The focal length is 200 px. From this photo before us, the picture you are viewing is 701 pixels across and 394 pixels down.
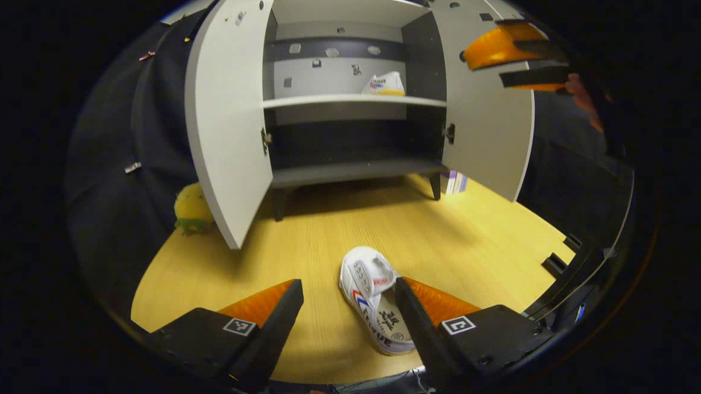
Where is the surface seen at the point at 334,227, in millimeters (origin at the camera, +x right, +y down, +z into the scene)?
(-38, 85, 460)

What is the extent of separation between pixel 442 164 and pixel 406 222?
0.690 feet

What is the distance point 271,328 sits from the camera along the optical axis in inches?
2.93

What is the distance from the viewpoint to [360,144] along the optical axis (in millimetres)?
704

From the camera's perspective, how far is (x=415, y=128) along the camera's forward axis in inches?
23.61

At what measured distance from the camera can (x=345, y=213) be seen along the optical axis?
51.4 centimetres

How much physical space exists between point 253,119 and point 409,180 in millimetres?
584

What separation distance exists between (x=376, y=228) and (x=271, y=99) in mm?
550

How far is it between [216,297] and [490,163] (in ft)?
2.023

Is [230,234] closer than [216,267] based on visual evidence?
Yes

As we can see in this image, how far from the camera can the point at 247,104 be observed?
24.7cm

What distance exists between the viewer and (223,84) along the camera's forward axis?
0.152 m

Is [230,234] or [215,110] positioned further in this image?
[230,234]

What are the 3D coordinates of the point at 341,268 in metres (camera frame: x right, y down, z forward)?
(-0.017, 0.154, 0.342)

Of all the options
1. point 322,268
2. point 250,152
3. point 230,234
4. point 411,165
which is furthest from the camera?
point 411,165

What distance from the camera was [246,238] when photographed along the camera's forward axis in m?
0.414

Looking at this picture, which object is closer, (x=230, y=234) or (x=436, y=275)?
(x=230, y=234)

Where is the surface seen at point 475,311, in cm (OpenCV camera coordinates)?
(7.3, 7.7, 7.4)

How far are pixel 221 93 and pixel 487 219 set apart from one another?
655mm

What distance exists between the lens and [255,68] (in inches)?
10.15

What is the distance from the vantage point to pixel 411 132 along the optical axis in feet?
2.090

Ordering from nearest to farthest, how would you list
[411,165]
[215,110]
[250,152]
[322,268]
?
[215,110], [250,152], [322,268], [411,165]

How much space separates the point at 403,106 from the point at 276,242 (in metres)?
0.691
